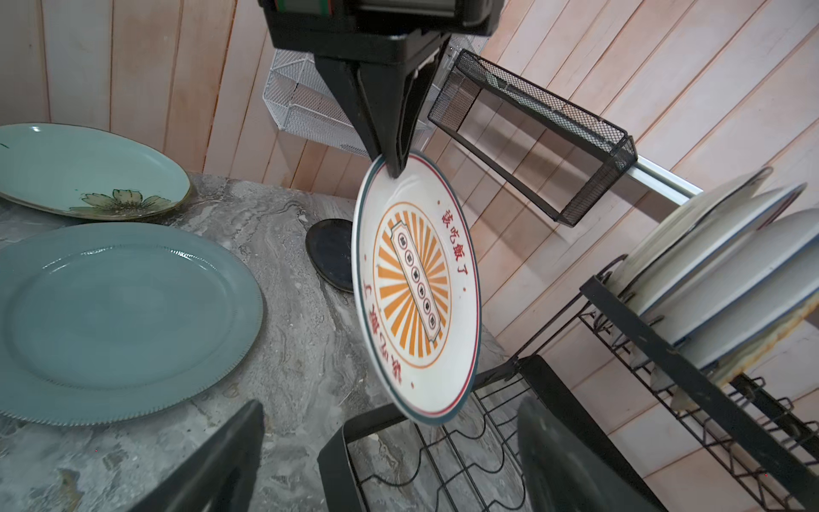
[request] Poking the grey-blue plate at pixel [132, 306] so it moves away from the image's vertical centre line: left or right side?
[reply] right
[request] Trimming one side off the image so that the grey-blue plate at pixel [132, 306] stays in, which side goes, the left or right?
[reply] right
